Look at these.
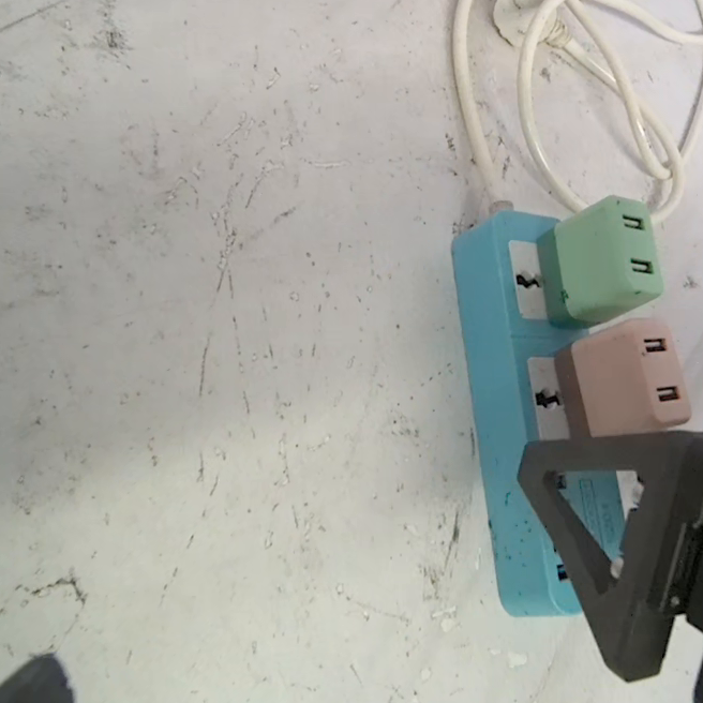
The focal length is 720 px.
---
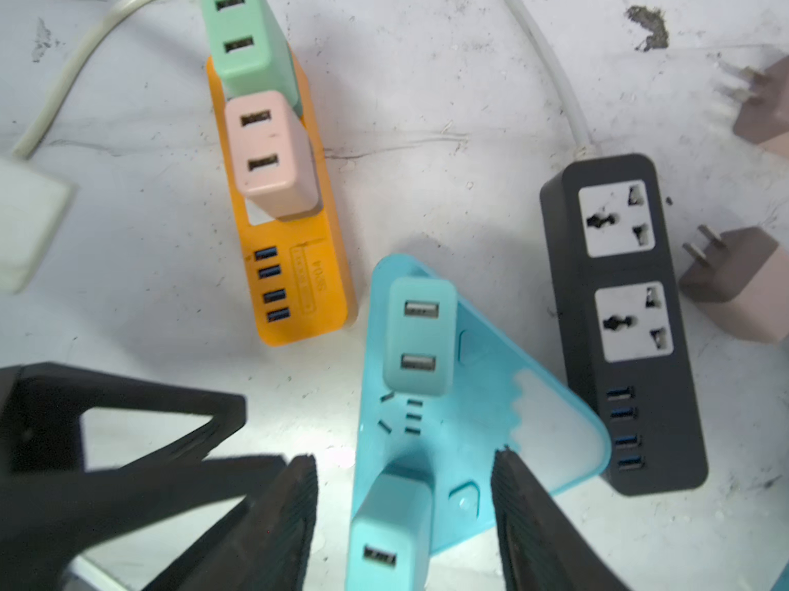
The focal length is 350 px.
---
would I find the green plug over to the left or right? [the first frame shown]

right

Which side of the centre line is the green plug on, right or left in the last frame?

left

